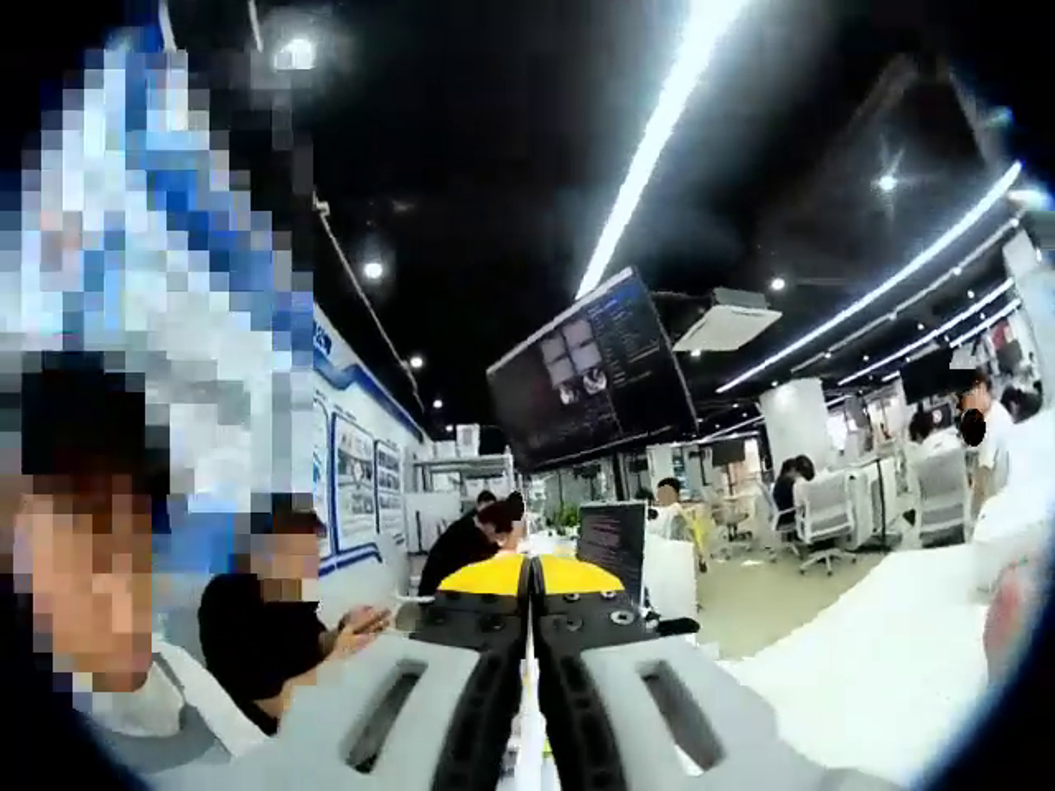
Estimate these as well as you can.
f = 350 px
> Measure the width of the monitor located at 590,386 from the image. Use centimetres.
34.1 centimetres
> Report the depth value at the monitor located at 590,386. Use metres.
0.784 metres
